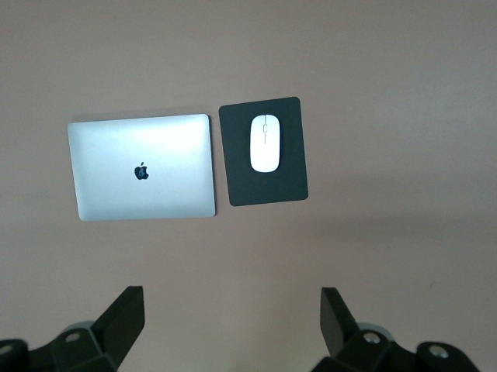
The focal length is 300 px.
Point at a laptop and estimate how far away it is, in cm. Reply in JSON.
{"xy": [140, 168], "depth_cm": 63.1}
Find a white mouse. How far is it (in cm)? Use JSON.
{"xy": [265, 129], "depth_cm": 59.3}
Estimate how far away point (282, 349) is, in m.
0.674
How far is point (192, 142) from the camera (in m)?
0.614
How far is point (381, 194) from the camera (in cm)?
61.1
